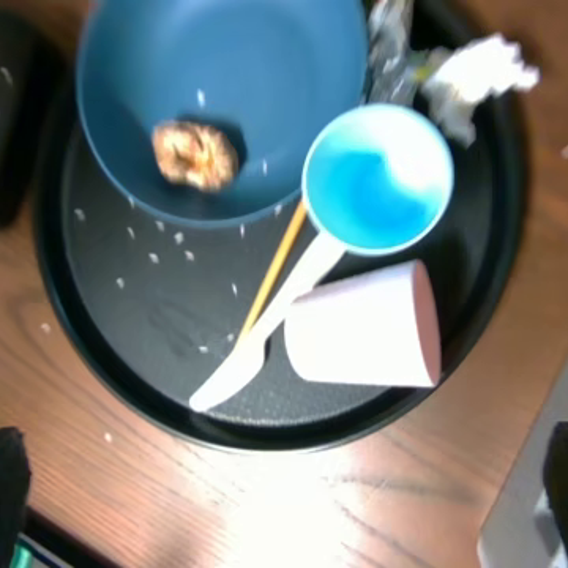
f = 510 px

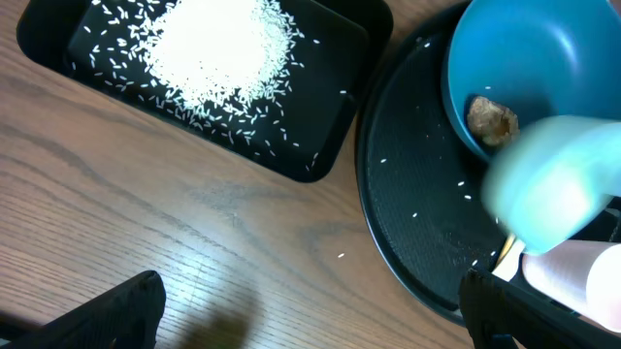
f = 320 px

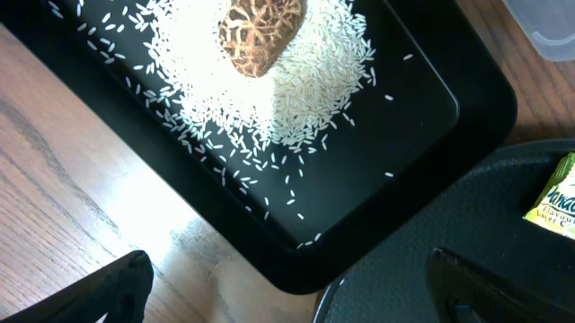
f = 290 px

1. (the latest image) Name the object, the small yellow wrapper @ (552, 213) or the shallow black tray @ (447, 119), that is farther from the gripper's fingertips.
the small yellow wrapper
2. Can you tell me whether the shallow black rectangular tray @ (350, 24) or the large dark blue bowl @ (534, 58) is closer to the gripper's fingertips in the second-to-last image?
the shallow black rectangular tray
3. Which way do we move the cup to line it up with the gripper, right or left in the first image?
left
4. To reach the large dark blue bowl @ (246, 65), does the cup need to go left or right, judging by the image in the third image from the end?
left
